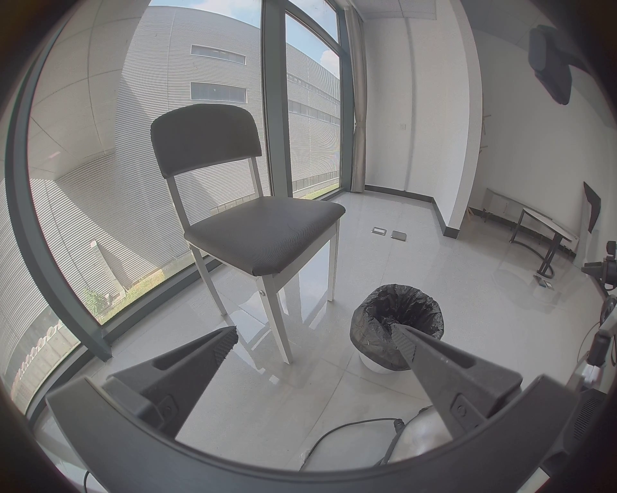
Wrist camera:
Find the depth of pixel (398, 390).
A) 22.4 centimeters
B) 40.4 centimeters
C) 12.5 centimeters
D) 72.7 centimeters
B
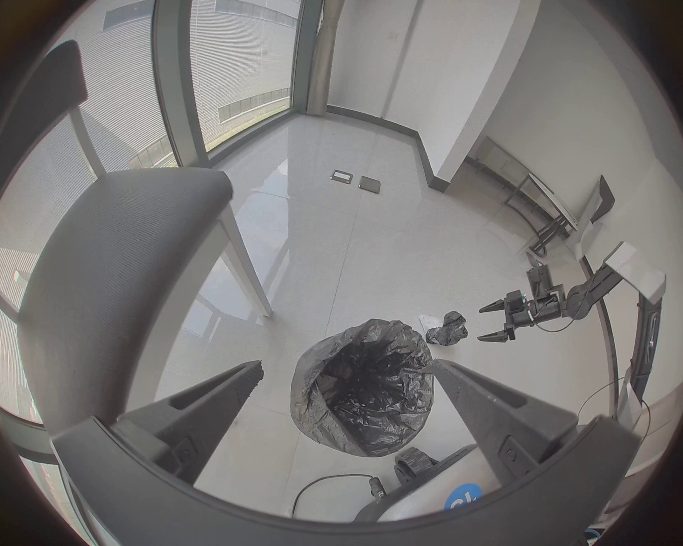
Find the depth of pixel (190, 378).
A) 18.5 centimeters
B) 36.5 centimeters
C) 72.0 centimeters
B
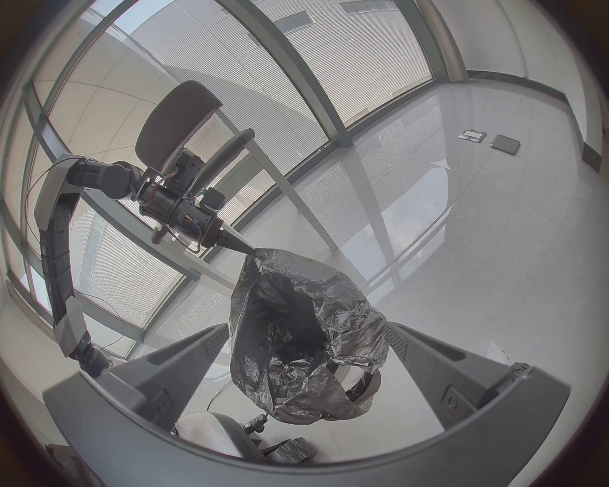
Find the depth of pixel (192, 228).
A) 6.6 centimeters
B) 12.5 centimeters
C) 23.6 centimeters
C
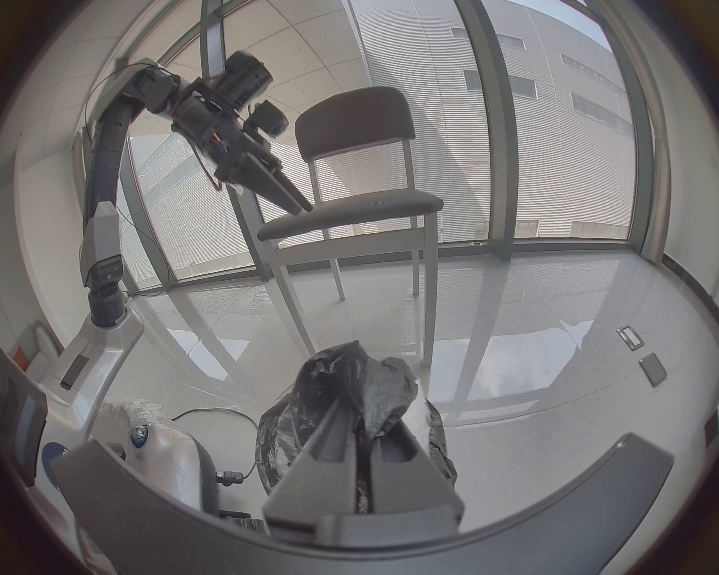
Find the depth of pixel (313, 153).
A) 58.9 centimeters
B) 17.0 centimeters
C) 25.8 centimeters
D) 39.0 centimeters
A
